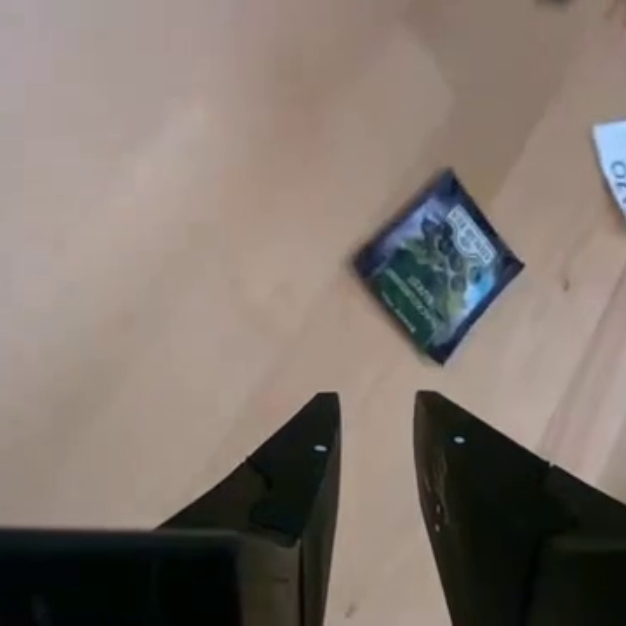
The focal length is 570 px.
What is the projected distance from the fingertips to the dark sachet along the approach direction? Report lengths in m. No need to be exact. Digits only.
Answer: 0.17
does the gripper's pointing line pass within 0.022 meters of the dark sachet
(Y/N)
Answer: N
